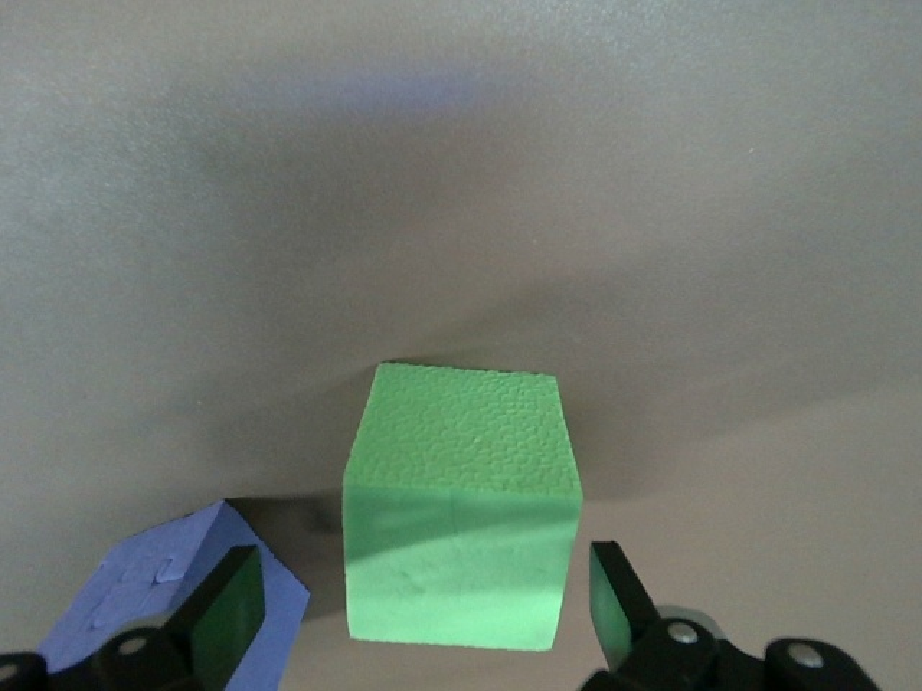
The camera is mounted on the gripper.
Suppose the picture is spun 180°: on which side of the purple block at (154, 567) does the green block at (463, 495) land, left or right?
left
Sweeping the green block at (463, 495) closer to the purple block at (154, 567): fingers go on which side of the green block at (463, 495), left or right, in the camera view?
right
